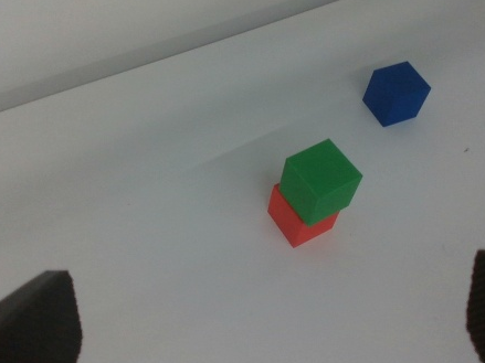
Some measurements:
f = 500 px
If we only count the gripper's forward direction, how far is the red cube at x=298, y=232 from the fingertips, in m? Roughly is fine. About 0.32 metres
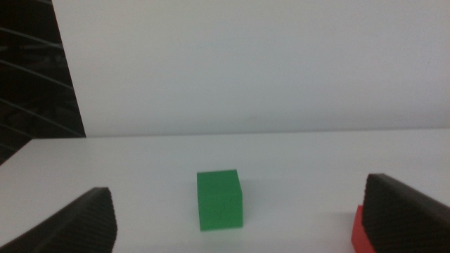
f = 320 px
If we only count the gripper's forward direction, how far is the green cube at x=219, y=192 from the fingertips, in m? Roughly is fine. About 0.20 metres
